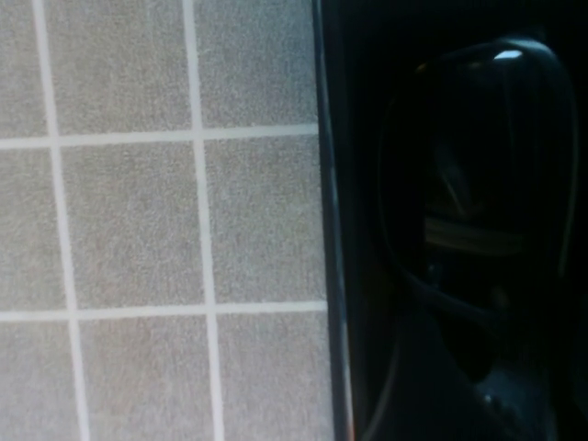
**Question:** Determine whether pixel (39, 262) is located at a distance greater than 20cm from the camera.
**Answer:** no

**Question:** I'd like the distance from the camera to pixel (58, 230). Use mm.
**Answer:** 155mm

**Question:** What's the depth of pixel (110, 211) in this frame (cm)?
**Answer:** 15.3cm

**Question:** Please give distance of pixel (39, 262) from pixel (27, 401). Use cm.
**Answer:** 4.3cm

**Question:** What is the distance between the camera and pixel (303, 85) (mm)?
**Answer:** 142mm

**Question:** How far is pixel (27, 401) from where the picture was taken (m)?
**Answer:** 0.164m

